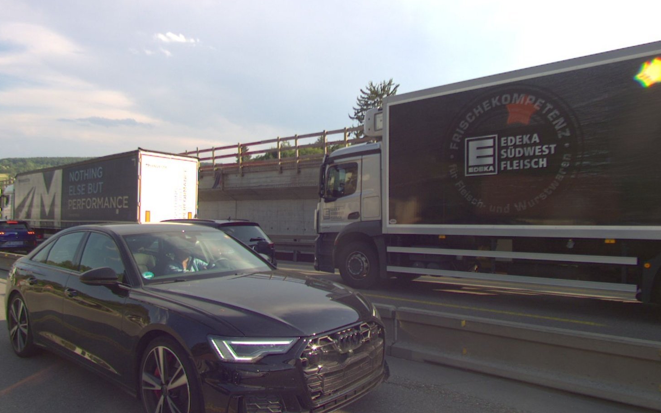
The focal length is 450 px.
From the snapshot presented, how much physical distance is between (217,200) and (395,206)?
59.4 ft

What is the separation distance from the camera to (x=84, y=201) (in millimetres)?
18232

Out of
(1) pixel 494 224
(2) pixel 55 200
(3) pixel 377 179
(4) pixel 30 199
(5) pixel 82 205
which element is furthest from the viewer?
(4) pixel 30 199

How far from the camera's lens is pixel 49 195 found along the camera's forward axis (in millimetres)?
20776

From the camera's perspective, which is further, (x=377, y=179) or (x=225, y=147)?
(x=225, y=147)

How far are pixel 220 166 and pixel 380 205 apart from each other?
52.6 ft

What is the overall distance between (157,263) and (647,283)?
8.01 meters

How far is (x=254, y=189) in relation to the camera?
2230 cm

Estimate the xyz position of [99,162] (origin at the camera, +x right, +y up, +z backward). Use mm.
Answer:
(-9561, 1764, -17917)

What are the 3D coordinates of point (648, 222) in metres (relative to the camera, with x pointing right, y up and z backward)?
(4.32, -0.22, -6.54)

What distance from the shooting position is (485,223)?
7.86 metres

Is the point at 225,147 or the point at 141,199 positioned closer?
the point at 141,199

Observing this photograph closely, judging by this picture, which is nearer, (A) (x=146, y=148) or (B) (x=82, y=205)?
(A) (x=146, y=148)

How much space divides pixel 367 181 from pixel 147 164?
9674 mm

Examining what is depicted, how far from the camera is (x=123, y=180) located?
16.3m

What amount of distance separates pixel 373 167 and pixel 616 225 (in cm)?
429

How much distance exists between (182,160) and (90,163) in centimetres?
429

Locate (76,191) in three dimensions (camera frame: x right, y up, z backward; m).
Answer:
(-11.13, 0.65, -18.87)

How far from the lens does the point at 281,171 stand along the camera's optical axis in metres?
21.1

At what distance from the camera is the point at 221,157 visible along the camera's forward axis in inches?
931

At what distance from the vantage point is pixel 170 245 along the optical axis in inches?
217

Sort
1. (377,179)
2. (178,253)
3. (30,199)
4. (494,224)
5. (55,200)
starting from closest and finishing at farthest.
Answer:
(178,253)
(494,224)
(377,179)
(55,200)
(30,199)

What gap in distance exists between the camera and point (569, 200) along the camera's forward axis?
7.21m
